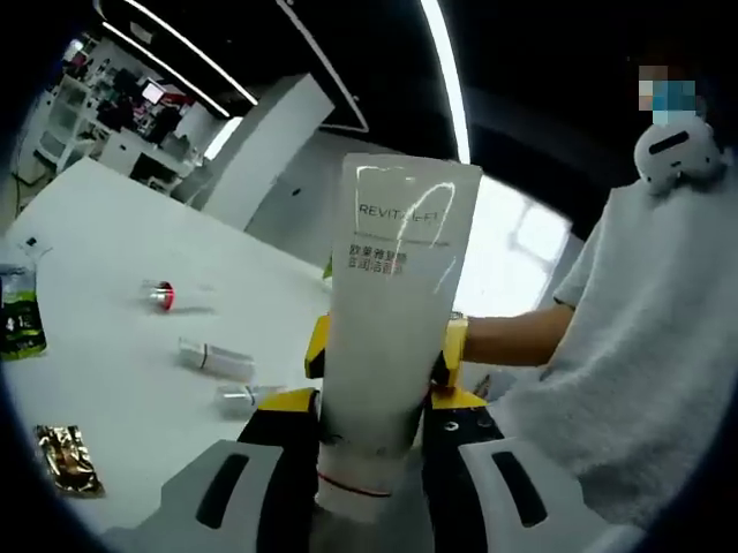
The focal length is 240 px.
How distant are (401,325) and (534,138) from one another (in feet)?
9.176

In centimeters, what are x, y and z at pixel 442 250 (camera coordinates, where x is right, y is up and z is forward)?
(2.4, 0.9, 8.4)

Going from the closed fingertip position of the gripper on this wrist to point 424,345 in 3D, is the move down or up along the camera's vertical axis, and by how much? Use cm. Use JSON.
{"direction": "up", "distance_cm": 2.6}

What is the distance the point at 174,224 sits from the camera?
1.939 feet

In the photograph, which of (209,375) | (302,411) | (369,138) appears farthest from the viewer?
(369,138)

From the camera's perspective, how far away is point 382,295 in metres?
0.083

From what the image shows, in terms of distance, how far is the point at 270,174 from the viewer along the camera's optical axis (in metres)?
2.757

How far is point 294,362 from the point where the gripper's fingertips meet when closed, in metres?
0.367

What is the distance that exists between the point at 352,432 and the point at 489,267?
2.648m

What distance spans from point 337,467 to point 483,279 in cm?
260.7

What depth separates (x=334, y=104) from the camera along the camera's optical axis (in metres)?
2.944

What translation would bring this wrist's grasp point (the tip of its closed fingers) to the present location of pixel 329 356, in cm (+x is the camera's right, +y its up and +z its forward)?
(-1.4, 2.0, -3.5)

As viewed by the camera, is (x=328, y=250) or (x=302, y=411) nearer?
(x=302, y=411)

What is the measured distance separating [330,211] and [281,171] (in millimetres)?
870

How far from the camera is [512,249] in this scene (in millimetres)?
2366

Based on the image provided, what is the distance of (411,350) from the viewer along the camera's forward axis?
82mm

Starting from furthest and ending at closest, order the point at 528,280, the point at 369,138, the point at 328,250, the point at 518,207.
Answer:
1. the point at 369,138
2. the point at 328,250
3. the point at 518,207
4. the point at 528,280

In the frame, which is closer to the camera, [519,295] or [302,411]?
[302,411]

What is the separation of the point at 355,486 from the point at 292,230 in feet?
11.232

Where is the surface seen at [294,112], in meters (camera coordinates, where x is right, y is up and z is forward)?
(-0.992, 2.069, 2.459)

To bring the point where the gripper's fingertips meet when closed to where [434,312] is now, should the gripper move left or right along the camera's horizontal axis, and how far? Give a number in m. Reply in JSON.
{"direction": "right", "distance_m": 0.024}

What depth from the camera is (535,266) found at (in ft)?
7.352

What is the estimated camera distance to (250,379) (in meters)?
0.306

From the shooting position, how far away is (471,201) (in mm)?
84

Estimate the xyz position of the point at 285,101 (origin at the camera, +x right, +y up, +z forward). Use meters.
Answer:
(-1.070, 2.123, 2.274)

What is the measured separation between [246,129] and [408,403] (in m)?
3.301
